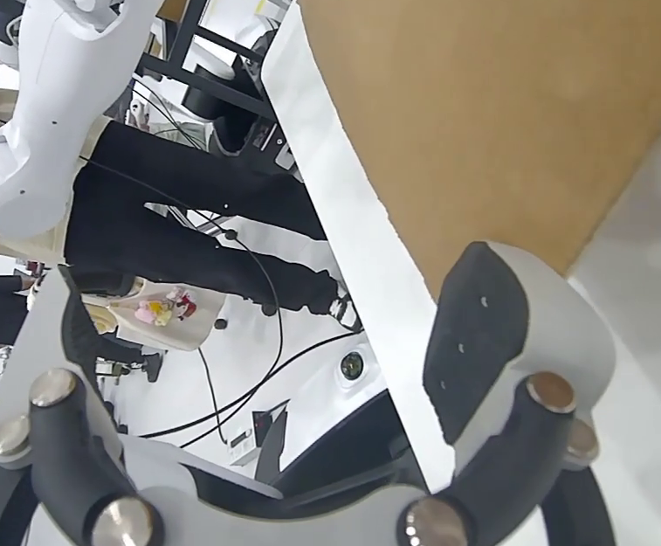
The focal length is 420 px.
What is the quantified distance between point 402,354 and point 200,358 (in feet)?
6.24

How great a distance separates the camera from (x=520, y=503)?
68 mm

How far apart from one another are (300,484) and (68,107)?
0.69 metres

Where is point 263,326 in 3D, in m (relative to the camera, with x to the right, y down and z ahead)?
(-0.258, 0.212, 1.607)

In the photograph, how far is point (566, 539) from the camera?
0.256 feet

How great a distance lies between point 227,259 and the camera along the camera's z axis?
1070mm

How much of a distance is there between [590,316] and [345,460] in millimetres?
719

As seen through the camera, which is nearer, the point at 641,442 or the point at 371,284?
the point at 641,442

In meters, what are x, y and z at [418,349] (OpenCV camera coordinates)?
(0.057, 0.052, 0.289)

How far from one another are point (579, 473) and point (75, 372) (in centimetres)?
9.8

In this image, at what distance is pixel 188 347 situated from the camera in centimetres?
149.3

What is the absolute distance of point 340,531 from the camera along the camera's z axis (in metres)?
0.06

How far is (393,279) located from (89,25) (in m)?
0.36

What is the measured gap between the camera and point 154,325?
1390mm

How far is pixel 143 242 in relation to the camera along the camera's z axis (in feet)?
3.10

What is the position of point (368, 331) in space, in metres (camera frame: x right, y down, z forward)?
(0.027, 0.046, 0.326)

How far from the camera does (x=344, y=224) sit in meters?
0.37

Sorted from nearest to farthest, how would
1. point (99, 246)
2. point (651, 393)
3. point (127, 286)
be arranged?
point (651, 393), point (99, 246), point (127, 286)

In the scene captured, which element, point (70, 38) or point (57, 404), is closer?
point (57, 404)

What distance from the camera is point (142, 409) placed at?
102.15 inches

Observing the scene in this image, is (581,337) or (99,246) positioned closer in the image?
(581,337)

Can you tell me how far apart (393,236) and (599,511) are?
25.1 centimetres

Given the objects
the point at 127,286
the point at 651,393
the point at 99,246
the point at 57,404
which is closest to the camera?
the point at 57,404
